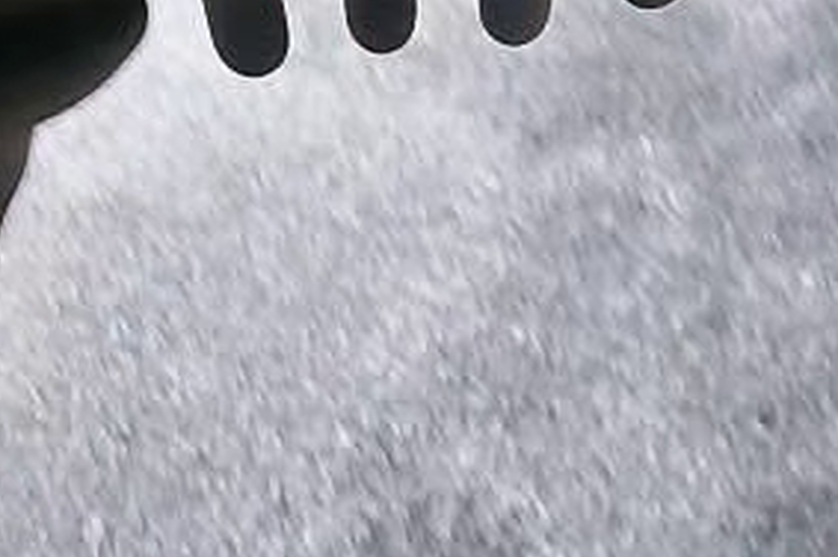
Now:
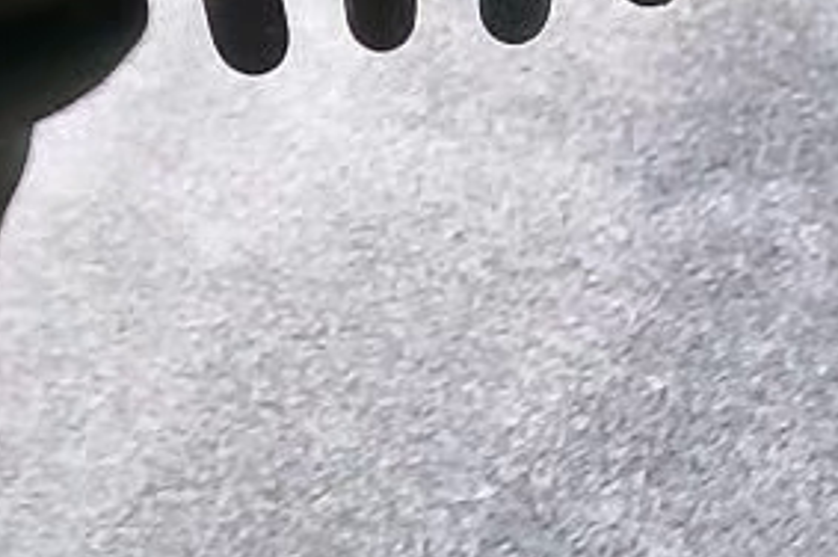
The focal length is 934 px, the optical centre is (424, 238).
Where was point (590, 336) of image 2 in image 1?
[459, 287]
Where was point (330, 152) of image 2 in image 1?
[204, 91]
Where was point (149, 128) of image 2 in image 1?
hidden
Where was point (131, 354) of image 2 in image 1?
out of view
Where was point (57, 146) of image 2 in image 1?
out of view
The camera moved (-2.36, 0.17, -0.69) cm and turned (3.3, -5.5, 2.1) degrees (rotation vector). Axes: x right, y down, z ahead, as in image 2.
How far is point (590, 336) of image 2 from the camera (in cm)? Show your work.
Same point in image 1: (459, 287)
Lens distortion: small
Corrected for the turn = (459, 287) rotated by (-3.3, 5.5, -2.1) degrees = (553, 339)
Parallax in x = 553 - 590 = -37 px
Pixels from centre = 553 - 424 = 129 px
Depth = (focal length × move right - pixels from centre × move ahead) / parallax = (934 × (-2.36) - 129 × (-0.69)) / (-37) = (-2204.24 - (-89.01)) / (-37) = -2115.23 / (-37) = 57.2 cm
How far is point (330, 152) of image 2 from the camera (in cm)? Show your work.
Same point in image 1: (204, 91)
Lens distortion: small
Corrected for the turn = (204, 91) rotated by (-3.3, 5.5, -2.1) degrees = (294, 154)
Parallax in x = 294 - 330 = -36 px
Pixels from centre = 294 - 424 = -130 px
Depth = (focal length × move right - pixels from centre × move ahead) / parallax = (934 × (-2.36) - (-130) × (-0.69)) / (-36) = (-2204.24 - 89.7) / (-36) = -2293.94 / (-36) = 63.7 cm
